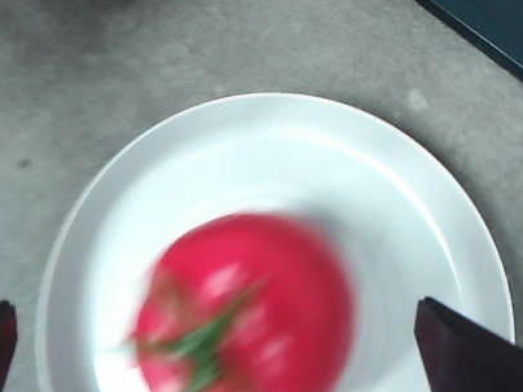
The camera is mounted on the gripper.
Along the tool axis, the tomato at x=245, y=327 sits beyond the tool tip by 1.9 inches.
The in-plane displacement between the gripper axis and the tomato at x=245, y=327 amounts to 0.3 inches to the right and 1.4 inches down.
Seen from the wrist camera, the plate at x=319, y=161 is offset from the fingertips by 1.7 inches to the right.
